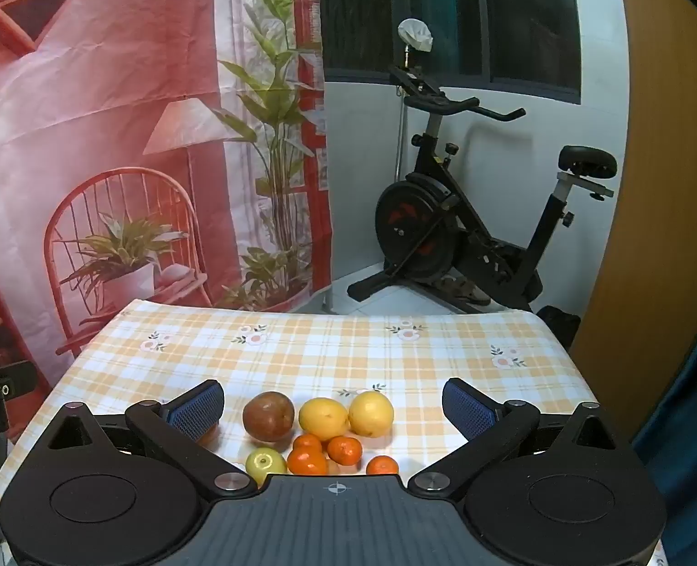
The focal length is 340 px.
Depth estimate for pixel (117, 432), please. Round it. Write numbers in words.
=> seven centimetres
What's the range from the camera to pixel (503, 109)? Round it. Write numbers in words.
=> one hundred twenty-two centimetres
What's the distance to pixel (47, 329) from the camera position? Round it. Write numbers in words.
=> fifty-five centimetres
At what distance from the camera does the checked tablecloth seen at (330, 348) appear? Round it. Write numbers in words.
=> fifty-six centimetres
Work out which of pixel (150, 128) and the green apple seen at (265, 462) is closer to the camera.
=> the green apple seen at (265, 462)
Pixel (572, 289) or the brown-red round fruit seen at (267, 417): which one is nearer the camera?
=> the brown-red round fruit seen at (267, 417)
Estimate, in the real 3D scene, the distance from the green apple seen at (265, 462) to the brown-red round fruit seen at (267, 417). Round it. Write numbers in words.
=> six centimetres
